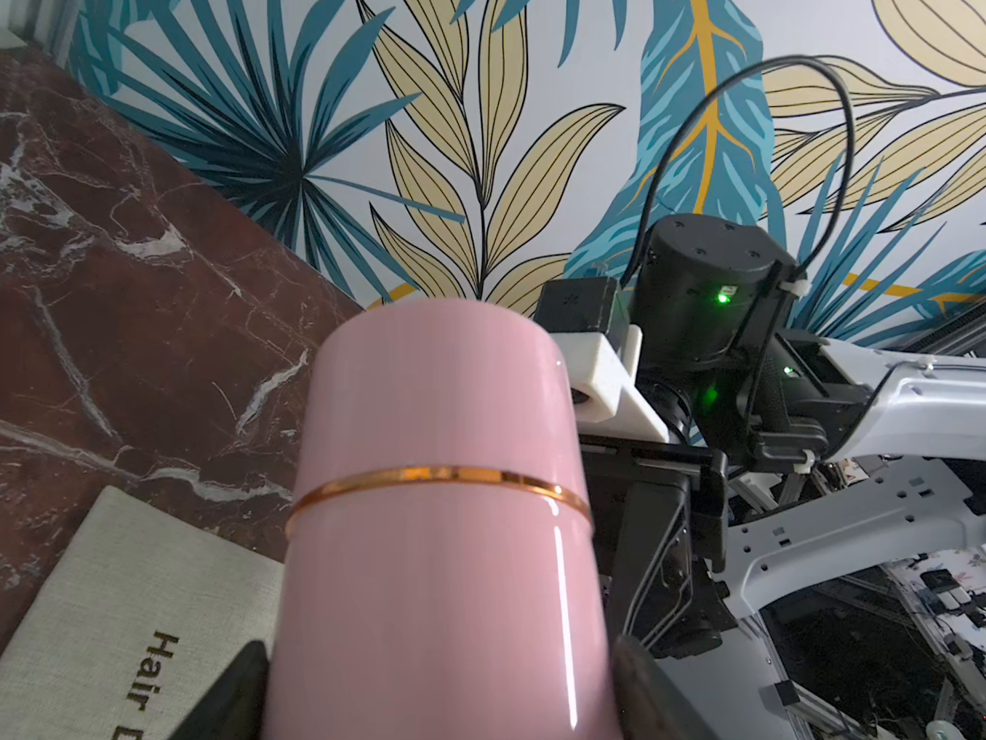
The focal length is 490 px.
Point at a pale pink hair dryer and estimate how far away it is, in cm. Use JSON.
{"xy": [443, 703], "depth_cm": 6.4}
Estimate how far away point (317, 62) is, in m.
0.511
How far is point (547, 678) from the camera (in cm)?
6.8
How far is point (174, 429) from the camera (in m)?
0.343
